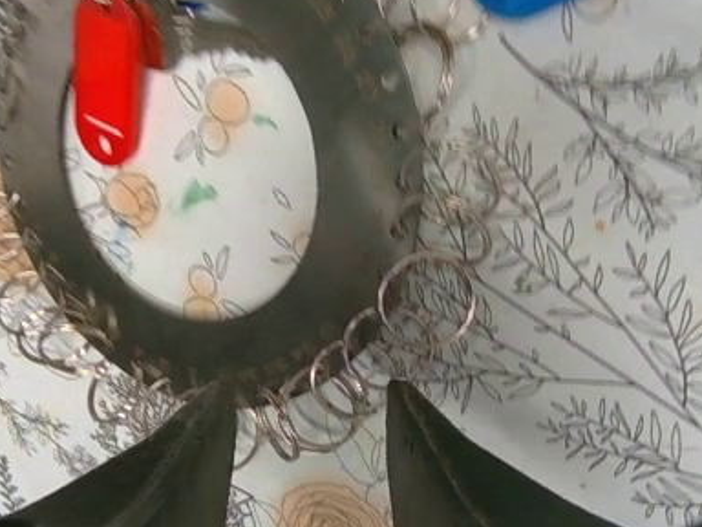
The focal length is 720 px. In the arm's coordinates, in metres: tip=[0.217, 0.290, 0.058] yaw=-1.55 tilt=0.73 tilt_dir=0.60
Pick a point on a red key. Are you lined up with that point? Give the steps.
Red key: pixel (108, 30)
Where the gripper would land, going straight down: (384, 337)
Gap right in the image: about -0.074 m
Gap up in the image: about 0.077 m
Image right, in the arm's axes = (cos(yaw), sin(yaw)) = (cos(-1.55), sin(-1.55)) = (0.021, -1.000)
Image up, in the arm's axes = (-sin(yaw), cos(yaw)) = (1.000, 0.021)
Move = gap right * image right + gap up * image up = -0.074 * (0.021, -1.000) + 0.077 * (1.000, 0.021) = (0.075, 0.076) m
Goal = tip + move = (0.217, 0.290) + (0.075, 0.076) = (0.292, 0.366) m
Distance to move = sqrt(0.075^2 + 0.076^2) = 0.107 m
Lined up (within 0.02 m)? 0.107 >= 0.02, so no
